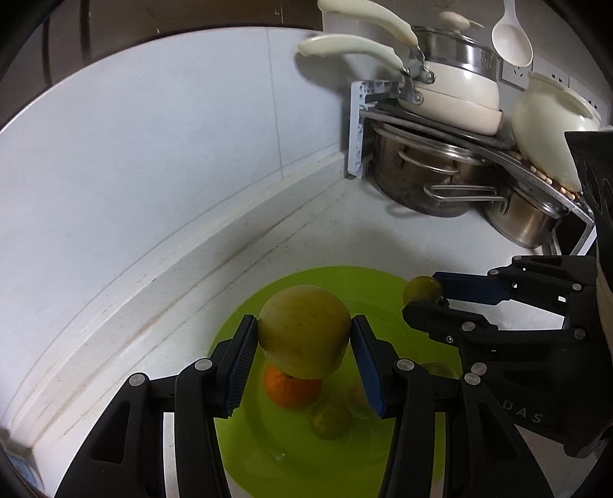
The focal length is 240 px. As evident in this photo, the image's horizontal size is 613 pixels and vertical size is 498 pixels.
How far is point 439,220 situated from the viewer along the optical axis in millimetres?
300

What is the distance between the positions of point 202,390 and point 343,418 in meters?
0.110

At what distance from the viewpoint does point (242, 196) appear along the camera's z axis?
0.257m

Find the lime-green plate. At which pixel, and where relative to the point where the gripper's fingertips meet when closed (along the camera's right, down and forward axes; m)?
(368,278), offset (0.060, -0.017, 0.085)

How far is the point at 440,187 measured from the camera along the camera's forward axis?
229 millimetres

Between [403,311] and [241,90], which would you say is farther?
[241,90]

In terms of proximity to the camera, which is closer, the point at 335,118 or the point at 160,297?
the point at 160,297

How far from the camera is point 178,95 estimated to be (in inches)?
5.52

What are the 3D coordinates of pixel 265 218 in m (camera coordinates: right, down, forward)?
(-0.048, -0.051, 0.283)

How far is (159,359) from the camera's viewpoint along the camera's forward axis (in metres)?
0.183

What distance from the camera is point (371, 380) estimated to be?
0.250ft

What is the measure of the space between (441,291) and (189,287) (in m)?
0.238

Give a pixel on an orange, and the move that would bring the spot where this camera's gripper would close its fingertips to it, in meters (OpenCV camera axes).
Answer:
(289, 389), offset (-0.009, 0.049, 0.006)

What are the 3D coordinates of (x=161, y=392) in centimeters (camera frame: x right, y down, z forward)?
(-5.0, 4.7, 6.2)

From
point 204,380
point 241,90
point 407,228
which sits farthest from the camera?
point 407,228

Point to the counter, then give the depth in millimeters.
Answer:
(326,230), 293 millimeters

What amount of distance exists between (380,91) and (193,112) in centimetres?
28.7

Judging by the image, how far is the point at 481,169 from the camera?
0.243 meters

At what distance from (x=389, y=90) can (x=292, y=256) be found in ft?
1.056

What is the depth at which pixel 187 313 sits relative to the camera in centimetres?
21.9
